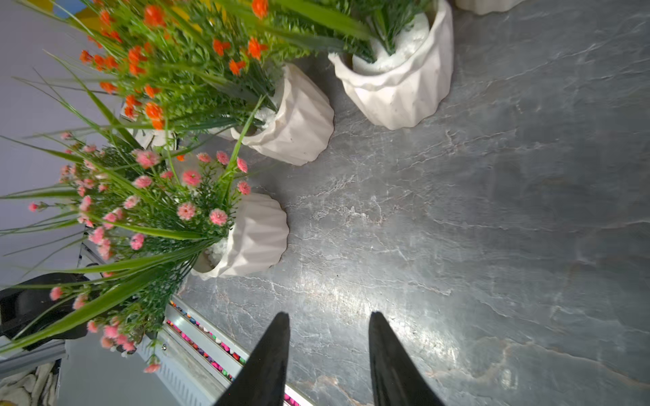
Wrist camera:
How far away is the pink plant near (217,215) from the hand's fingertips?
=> About 97 mm.
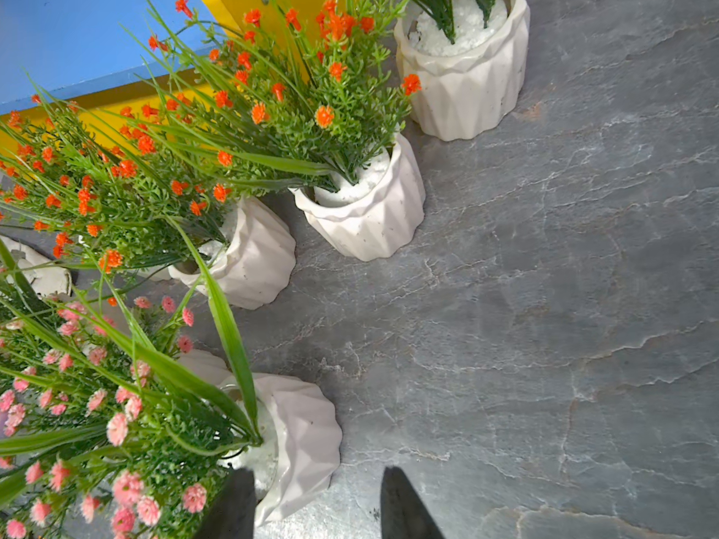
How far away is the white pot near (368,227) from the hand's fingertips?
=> About 187 mm.
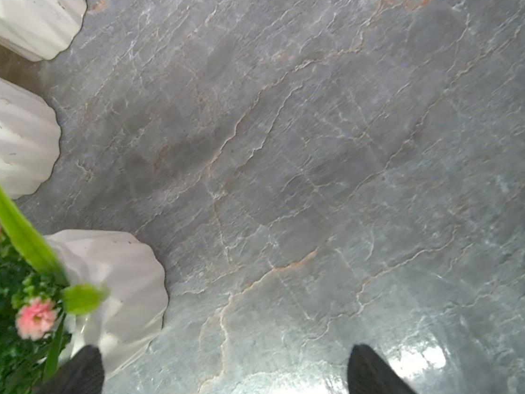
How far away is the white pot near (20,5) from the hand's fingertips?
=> About 272 mm.
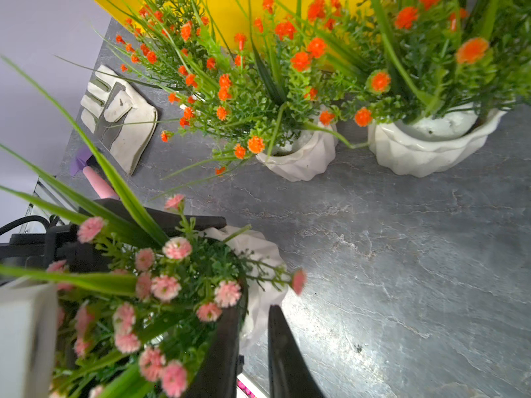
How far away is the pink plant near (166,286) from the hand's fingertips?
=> About 38 mm.
